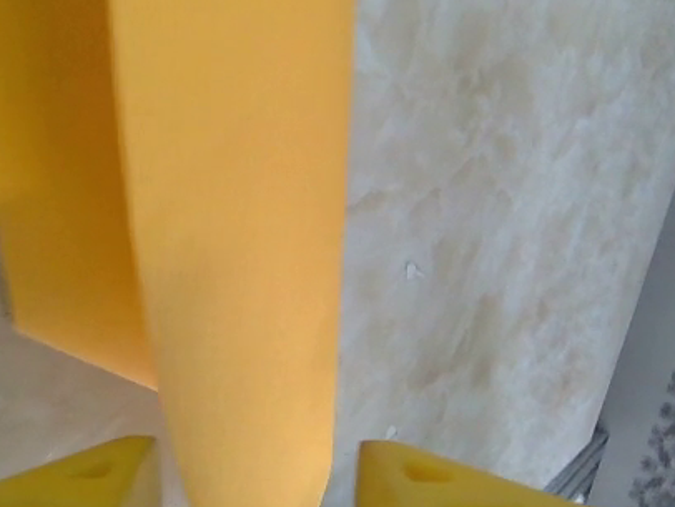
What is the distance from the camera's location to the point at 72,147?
0.097 metres

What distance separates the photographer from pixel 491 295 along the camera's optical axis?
31.2 centimetres

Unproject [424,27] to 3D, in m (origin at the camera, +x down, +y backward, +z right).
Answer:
(-0.067, -0.197, 0.026)

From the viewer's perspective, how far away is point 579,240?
40.3cm

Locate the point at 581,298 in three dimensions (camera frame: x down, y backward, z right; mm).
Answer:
(29, -450, 157)

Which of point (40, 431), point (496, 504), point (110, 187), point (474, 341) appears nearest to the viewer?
point (496, 504)

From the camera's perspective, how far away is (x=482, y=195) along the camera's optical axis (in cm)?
27.0

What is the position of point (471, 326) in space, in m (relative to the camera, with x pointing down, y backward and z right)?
(0.033, -0.305, 0.059)

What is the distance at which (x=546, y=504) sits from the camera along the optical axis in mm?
76

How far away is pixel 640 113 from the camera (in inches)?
16.73

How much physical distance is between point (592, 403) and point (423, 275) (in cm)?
41.1

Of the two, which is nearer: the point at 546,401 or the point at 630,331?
the point at 546,401

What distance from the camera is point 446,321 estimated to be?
0.280m

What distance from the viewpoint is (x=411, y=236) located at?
231 mm

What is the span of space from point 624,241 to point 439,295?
0.932ft

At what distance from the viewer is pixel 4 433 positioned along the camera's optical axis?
12.1 centimetres

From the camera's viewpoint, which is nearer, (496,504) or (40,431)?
(496,504)

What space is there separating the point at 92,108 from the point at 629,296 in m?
0.559

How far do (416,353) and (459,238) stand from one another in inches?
1.90

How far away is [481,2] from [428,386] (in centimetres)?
15.5

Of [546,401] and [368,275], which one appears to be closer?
[368,275]

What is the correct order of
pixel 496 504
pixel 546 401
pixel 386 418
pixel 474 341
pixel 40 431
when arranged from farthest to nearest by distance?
pixel 546 401 > pixel 474 341 > pixel 386 418 > pixel 40 431 > pixel 496 504

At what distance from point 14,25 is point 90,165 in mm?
23
